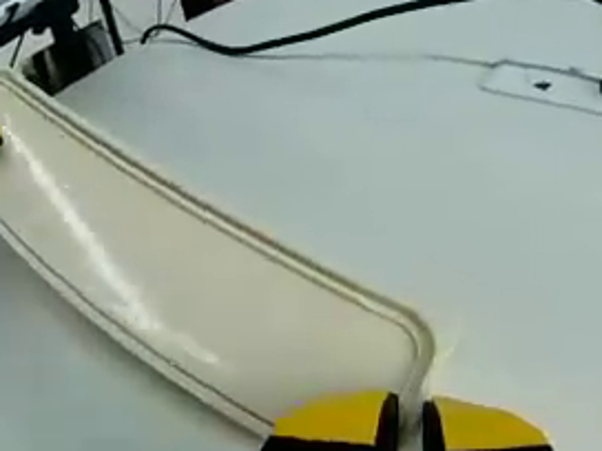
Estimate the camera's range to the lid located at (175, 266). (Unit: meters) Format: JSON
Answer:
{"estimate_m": 0.148}
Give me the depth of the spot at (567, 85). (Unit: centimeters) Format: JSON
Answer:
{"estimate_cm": 23.8}
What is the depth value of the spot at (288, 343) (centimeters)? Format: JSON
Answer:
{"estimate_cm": 13.4}
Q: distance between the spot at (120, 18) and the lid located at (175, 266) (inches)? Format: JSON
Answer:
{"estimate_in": 75.5}
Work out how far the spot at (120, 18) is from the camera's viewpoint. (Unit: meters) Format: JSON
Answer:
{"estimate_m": 1.705}
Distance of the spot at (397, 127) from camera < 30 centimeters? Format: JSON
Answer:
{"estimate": true}
